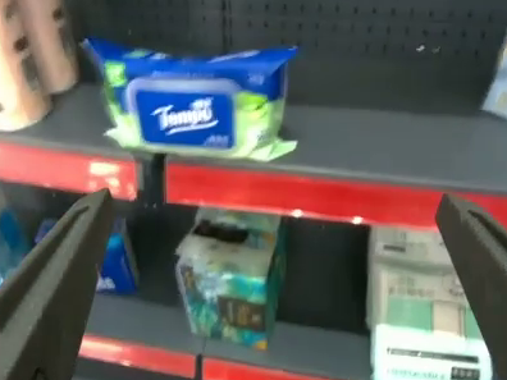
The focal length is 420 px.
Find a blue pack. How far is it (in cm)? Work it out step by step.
Pixel: (193, 106)
Opposite edges: (105, 96), (283, 104)
Size in pixels = sqrt((283 - 105)^2 + (104 - 96)^2) = 178 px
True size: about 17.3 cm
Distance = focal length * true size / size in pixels = 420 * 17.3 / 178 = 40.8 cm
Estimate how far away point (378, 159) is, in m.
0.41
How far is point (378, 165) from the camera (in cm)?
40.7
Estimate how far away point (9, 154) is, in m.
0.46
